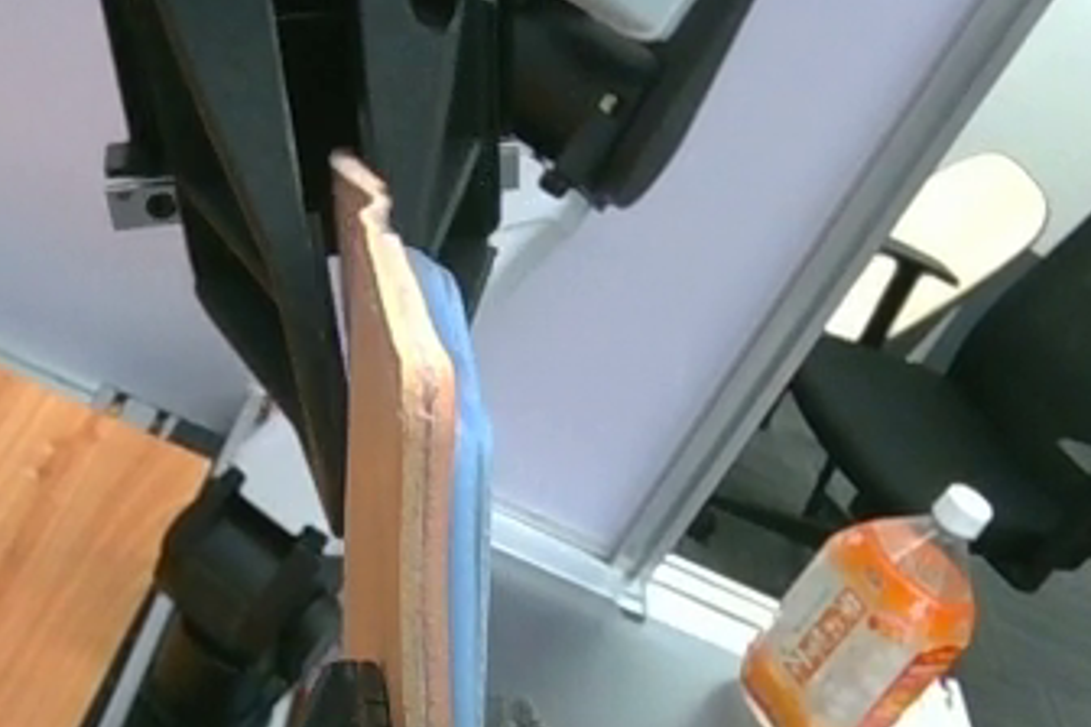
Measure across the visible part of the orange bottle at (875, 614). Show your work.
Real size ≈ 10.5 cm
Opposite edges: (816, 557), (940, 677)
Apparent size = √((940 - 816)² + (677 - 557)²) = 173 px
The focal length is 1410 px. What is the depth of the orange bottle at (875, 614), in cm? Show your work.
Distance from the camera = focal length × real size / apparent size = 1410 × 10.5 / 173 = 85.6 cm
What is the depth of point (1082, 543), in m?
2.364
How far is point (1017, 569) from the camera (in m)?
2.390
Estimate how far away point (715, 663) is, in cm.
97.3
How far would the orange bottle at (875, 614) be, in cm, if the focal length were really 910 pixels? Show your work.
Distance from the camera = focal length × real size / apparent size = 910 × 10.5 / 173 = 55.2 cm
